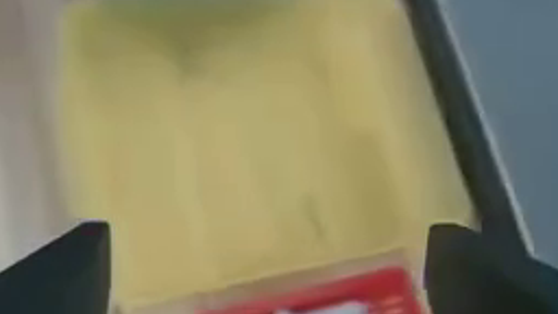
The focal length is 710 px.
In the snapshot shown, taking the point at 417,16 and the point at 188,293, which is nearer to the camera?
the point at 188,293

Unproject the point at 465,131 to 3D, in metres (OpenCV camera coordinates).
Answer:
(0.147, -0.021, 0.587)

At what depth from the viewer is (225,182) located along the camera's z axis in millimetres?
499

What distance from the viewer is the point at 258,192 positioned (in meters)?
0.51

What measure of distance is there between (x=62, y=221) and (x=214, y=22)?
17.1 cm

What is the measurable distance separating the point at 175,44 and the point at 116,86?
2.20 inches

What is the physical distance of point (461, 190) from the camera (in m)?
0.50

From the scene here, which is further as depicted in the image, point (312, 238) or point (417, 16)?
point (417, 16)

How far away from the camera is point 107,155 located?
46.7cm

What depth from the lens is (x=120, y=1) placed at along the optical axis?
16.87 inches

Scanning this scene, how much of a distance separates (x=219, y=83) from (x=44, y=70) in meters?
0.13

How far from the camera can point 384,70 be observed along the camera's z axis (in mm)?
552

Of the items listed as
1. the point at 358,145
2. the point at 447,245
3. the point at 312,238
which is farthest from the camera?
the point at 358,145

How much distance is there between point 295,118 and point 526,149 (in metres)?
1.57

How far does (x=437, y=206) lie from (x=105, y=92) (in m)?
0.25

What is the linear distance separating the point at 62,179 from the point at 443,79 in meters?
0.32

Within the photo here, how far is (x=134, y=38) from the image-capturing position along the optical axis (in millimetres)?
486

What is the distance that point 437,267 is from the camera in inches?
4.24

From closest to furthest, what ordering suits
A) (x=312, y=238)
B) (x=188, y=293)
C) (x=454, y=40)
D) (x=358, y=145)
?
(x=188, y=293) → (x=312, y=238) → (x=358, y=145) → (x=454, y=40)

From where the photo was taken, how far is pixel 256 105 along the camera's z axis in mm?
527

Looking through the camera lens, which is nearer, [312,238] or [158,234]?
[158,234]

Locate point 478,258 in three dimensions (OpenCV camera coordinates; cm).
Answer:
(2.5, 1.3, 9.5)

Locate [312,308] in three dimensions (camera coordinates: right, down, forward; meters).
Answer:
(0.021, 0.099, 0.473)
